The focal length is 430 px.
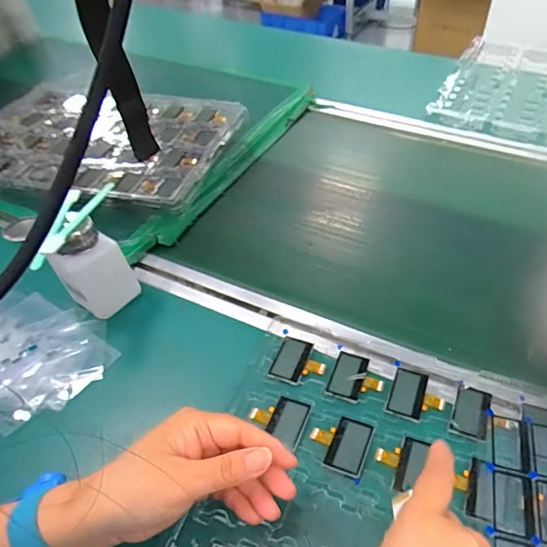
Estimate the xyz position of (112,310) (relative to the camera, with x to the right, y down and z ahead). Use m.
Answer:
(-0.165, 0.041, 0.467)

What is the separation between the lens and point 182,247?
540 mm

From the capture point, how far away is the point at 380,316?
1.686 ft

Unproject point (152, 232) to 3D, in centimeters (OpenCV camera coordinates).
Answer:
(-14.0, -4.5, 53.3)

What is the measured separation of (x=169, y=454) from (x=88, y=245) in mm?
229

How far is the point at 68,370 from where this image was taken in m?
0.420

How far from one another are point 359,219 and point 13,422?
42.8 centimetres

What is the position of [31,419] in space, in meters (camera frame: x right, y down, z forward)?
(-0.209, 0.130, 0.389)

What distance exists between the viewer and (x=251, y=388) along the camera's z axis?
15.06 inches

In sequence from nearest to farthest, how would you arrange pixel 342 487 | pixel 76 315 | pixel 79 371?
pixel 342 487, pixel 79 371, pixel 76 315

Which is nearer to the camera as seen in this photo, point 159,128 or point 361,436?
point 361,436

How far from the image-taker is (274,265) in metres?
0.512

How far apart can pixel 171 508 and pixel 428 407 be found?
223 mm

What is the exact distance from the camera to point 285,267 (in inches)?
20.30

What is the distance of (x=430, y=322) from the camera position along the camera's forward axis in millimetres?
509

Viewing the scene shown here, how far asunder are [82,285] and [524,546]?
43.1cm

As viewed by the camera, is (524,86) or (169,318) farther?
(524,86)

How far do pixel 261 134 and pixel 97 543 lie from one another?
22.53 inches

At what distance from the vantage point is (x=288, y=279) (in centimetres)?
50.6

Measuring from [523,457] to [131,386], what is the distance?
0.345m

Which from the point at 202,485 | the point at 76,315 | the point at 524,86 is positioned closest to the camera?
the point at 202,485

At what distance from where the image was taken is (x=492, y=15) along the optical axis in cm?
127.3
